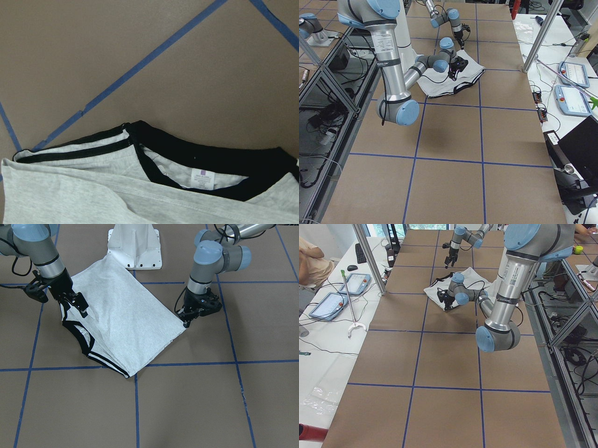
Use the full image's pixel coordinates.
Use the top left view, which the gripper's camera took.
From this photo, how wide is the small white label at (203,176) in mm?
26 mm
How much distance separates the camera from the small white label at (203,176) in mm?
251 mm
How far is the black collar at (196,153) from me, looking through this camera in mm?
256 mm
